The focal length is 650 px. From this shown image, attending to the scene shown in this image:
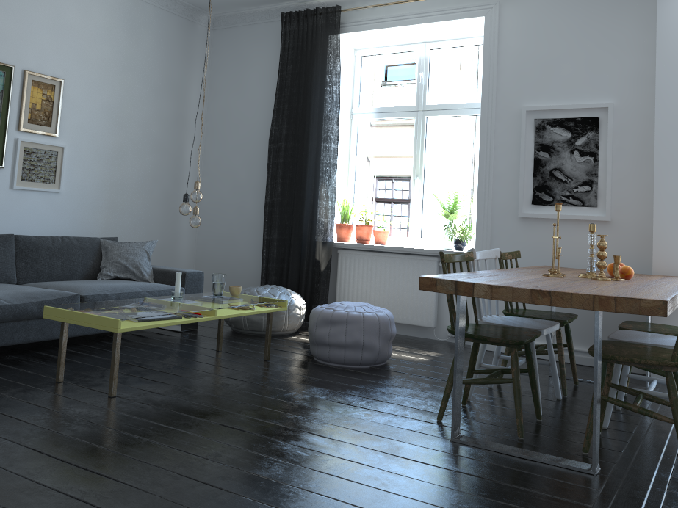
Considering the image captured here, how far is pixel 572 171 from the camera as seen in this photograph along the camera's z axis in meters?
4.91

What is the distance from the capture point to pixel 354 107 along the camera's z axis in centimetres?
648

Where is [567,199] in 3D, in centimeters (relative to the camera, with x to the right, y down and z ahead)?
(176, -42, 493)

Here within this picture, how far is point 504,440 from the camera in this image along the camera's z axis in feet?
10.0

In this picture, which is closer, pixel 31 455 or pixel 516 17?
pixel 31 455

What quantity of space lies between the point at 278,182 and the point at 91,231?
174cm

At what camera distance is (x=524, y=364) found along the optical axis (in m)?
4.81

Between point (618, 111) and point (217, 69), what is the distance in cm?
412

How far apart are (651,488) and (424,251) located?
3147 mm

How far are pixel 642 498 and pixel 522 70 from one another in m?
3.57

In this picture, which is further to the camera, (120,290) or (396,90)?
(396,90)

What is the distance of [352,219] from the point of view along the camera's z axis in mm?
6512

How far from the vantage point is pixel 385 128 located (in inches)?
248

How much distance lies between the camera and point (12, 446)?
2.65 metres

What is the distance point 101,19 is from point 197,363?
11.1ft

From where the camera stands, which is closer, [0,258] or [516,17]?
[0,258]

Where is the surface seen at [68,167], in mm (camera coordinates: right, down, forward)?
(-2333, -747, 5584)

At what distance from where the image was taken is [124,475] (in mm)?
2424

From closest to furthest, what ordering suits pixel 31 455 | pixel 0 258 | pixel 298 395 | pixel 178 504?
pixel 178 504, pixel 31 455, pixel 298 395, pixel 0 258

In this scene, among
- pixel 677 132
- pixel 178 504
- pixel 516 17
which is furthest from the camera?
pixel 516 17

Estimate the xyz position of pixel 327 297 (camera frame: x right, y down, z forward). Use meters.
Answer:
(-0.10, 0.39, 5.97)

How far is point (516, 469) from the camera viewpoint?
8.83 ft

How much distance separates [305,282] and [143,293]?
1611 millimetres
